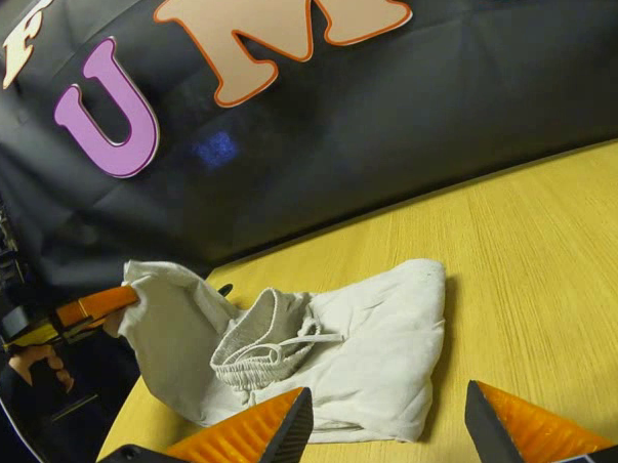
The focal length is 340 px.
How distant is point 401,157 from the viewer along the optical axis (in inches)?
22.84

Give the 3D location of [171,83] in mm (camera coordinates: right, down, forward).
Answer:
(-287, -328, 552)

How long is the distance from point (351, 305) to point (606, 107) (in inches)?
24.07

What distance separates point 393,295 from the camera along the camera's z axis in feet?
1.168

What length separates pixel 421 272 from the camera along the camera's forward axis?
0.358 metres

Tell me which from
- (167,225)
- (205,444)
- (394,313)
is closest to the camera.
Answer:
(205,444)

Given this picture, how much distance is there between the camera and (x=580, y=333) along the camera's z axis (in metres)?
0.208

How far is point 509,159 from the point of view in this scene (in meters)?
0.522

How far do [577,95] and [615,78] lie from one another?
10.5 centimetres

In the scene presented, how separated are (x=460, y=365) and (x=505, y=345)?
0.050 meters

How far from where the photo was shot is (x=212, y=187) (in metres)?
0.697

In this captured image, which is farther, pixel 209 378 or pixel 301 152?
pixel 301 152

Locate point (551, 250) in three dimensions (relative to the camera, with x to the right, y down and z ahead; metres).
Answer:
(0.287, 0.021, 0.315)

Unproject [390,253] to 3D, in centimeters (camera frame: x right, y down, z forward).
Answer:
(13.2, 4.0, 51.9)

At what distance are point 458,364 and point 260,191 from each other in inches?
21.33

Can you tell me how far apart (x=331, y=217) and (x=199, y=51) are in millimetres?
484

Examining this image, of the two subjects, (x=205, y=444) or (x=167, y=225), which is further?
(x=167, y=225)

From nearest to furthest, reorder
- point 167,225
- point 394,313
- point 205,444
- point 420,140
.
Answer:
1. point 205,444
2. point 394,313
3. point 420,140
4. point 167,225

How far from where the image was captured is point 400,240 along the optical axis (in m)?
0.536

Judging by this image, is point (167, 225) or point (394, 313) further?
point (167, 225)

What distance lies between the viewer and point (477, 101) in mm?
468

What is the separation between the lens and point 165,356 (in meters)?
0.394

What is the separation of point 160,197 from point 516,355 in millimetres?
755
